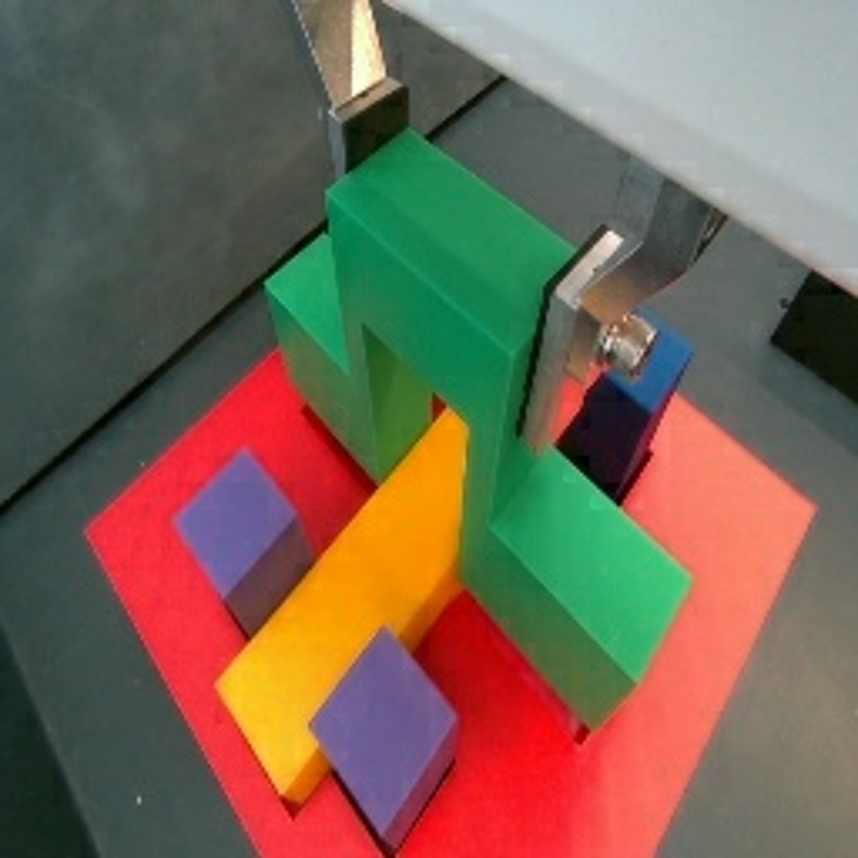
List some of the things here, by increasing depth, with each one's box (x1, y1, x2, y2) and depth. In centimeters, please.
1. purple block: [312, 630, 459, 848]; 14.3 cm
2. purple block: [174, 449, 312, 637]; 16.9 cm
3. red square mat: [87, 355, 814, 858]; 18.6 cm
4. yellow block: [218, 412, 466, 804]; 19.1 cm
5. blue block: [556, 315, 694, 503]; 20.6 cm

